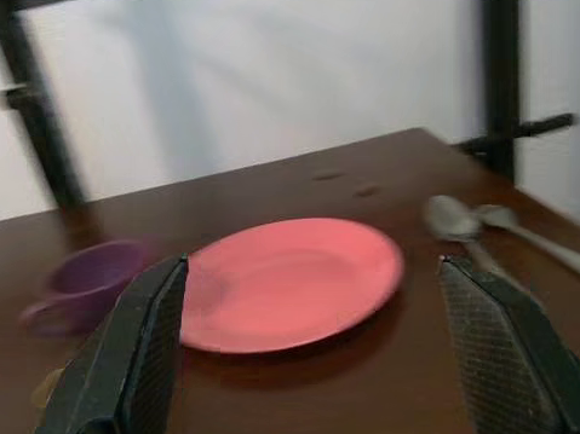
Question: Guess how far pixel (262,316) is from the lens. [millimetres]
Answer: 379 mm

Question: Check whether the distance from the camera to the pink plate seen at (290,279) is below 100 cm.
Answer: yes

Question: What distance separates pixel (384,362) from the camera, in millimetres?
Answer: 313 mm

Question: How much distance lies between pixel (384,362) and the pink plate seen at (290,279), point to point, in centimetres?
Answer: 13.2 cm

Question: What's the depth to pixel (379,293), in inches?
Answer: 14.3 in

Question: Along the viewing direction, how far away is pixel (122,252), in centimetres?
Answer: 42.3 cm

